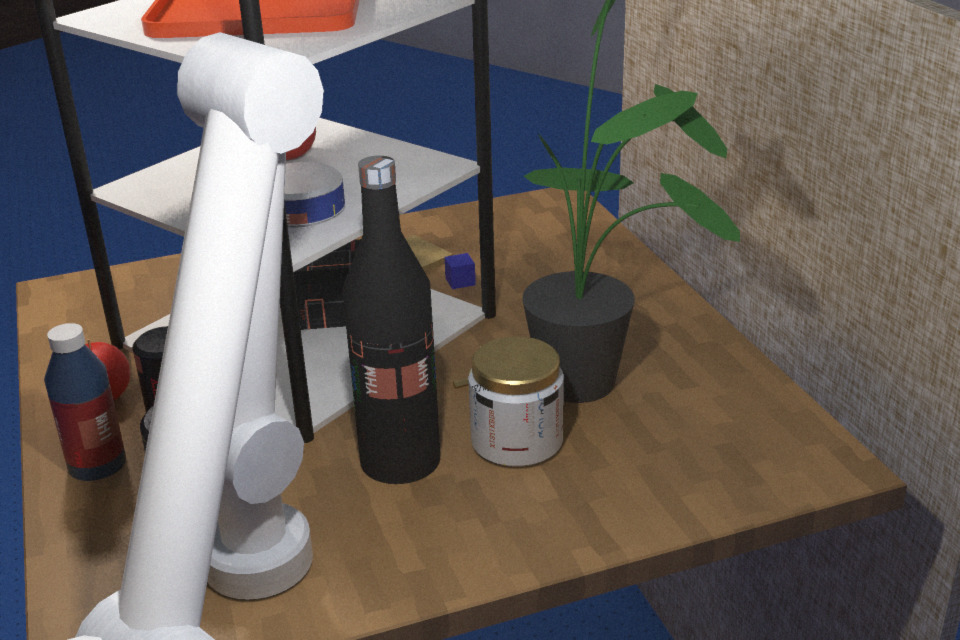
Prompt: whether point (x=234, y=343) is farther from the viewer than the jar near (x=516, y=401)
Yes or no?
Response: No

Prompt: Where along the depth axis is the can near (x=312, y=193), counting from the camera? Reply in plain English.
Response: The camera is 1.102m from the can near (x=312, y=193).

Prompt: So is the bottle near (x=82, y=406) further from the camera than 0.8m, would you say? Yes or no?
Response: Yes

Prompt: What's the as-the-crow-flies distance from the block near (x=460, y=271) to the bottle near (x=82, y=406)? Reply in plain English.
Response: My estimate is 0.488m.

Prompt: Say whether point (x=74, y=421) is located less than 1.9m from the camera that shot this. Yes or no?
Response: Yes

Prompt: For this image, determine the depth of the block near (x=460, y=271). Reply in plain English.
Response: Approximately 1.377m.

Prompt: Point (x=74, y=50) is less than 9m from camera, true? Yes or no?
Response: Yes

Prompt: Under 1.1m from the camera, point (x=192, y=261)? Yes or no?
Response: Yes

